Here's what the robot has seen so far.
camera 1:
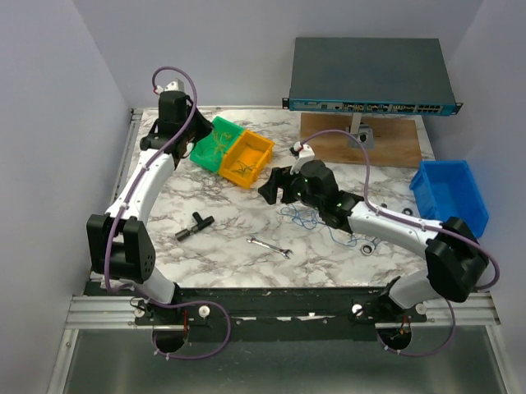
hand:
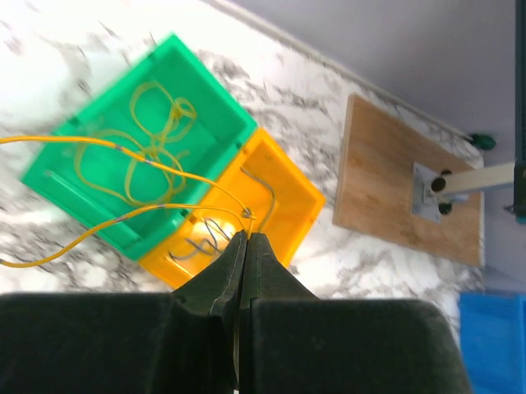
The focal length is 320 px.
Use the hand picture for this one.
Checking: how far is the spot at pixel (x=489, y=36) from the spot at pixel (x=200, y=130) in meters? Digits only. 0.431
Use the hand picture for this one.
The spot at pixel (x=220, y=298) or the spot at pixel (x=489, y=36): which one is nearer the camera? spot at pixel (x=220, y=298)
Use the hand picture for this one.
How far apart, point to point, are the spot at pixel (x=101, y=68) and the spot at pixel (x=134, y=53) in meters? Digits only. 0.041
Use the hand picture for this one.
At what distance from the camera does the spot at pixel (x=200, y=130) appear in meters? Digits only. 0.382
